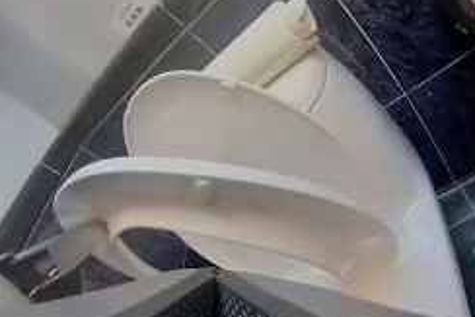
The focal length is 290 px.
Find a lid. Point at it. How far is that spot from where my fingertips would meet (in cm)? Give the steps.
Where the fingertips would meet: at (199, 258), depth: about 10.7 cm
Lid: at (187, 113), depth: about 40.5 cm
Ahead = object depth - fingertip depth = 40.5 - 10.7 = 29.8 cm
Right of the fingertips: about -3.5 cm
Down from the fingertips: about -6.3 cm
Total distance = sqrt(ahead^2 + right^2 + down^2) = sqrt(29.8^2 + (-3.5)^2 + (-6.3)^2) = 30.7 cm
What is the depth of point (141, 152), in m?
0.456
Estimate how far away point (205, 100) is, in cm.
38.4
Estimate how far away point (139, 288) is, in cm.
9.1
